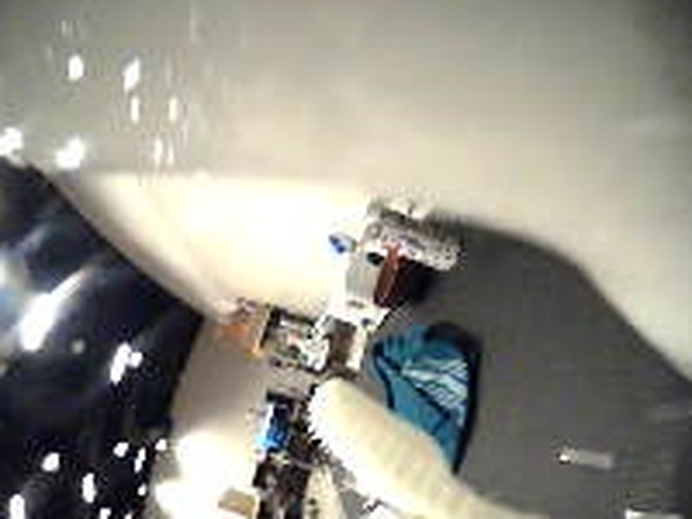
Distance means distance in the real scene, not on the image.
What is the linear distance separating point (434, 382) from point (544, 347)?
18.4 centimetres

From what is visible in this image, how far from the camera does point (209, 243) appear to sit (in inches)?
69.96

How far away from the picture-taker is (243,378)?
5.221 meters

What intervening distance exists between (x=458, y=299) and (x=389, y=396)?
21.8 cm

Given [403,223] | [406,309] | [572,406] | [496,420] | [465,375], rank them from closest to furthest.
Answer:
1. [572,406]
2. [496,420]
3. [465,375]
4. [403,223]
5. [406,309]

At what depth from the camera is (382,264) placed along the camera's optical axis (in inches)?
29.25

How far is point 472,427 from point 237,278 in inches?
91.74

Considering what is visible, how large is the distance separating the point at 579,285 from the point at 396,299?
1.484ft

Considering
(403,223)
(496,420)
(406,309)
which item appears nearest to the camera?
(496,420)

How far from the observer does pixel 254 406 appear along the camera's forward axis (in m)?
5.002

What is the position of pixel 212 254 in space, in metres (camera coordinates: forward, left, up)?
(1.932, 1.046, 0.043)

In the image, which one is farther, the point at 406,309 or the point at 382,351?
the point at 406,309

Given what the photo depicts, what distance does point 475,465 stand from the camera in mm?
232

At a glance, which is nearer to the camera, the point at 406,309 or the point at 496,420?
the point at 496,420

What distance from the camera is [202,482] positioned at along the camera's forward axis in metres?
4.056

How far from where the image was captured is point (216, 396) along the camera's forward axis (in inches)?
197.82

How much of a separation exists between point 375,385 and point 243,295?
7.825 ft

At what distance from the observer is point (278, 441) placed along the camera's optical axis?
12.594ft

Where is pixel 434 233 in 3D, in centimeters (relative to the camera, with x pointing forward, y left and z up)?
(49.8, -17.3, 5.1)

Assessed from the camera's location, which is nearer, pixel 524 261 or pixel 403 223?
pixel 524 261

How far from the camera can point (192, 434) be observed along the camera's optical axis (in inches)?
179.99

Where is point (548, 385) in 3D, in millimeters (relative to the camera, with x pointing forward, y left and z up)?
(192, -192, -120)

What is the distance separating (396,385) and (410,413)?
56mm
